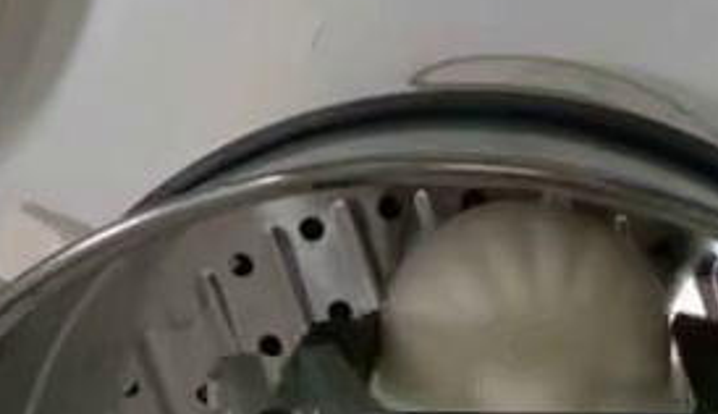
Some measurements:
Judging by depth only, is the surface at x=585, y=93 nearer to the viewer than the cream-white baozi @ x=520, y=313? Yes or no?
No

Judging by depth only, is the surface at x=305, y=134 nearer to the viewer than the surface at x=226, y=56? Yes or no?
Yes

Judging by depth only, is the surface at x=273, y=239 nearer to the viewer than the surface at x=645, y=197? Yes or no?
No

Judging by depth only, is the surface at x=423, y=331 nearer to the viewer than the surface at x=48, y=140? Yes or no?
Yes

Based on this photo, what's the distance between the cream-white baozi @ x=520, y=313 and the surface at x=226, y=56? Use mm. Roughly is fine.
Around 209 millimeters.

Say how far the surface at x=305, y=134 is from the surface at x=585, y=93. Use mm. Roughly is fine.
About 151 millimeters apart.

